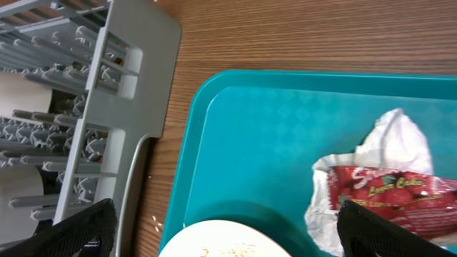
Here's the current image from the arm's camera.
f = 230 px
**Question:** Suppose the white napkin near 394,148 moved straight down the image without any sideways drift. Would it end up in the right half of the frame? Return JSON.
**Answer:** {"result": "yes"}

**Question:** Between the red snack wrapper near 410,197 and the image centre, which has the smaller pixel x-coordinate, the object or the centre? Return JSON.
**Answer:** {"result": "the centre"}

